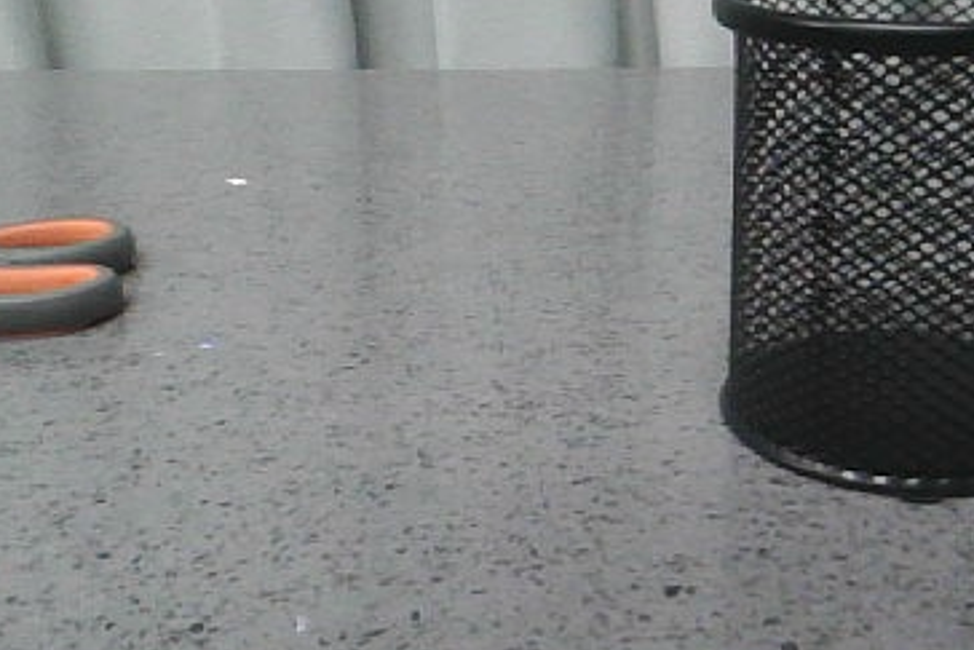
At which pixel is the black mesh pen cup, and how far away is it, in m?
(924, 209), 0.249 m
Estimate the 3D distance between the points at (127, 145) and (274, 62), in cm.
11.6
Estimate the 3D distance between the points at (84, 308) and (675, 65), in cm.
40.2
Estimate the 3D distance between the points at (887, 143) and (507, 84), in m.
0.458
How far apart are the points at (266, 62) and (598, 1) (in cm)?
17.2
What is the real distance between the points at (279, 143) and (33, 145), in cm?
12.9
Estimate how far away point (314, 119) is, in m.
0.681
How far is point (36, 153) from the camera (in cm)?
68.9
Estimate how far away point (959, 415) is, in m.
0.263
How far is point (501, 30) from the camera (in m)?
0.666
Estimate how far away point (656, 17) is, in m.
0.713
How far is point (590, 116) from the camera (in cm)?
68.8
